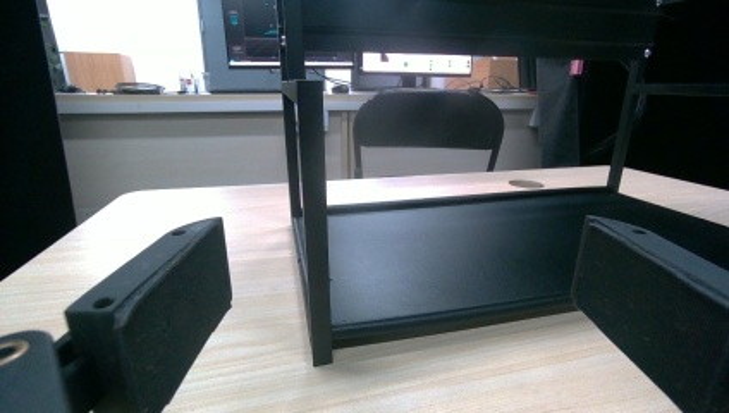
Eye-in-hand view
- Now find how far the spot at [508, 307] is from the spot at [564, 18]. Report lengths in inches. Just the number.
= 9.9
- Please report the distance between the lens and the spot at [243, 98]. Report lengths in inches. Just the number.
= 58.3
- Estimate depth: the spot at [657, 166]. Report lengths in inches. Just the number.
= 50.9
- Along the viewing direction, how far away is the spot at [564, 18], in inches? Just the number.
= 12.6
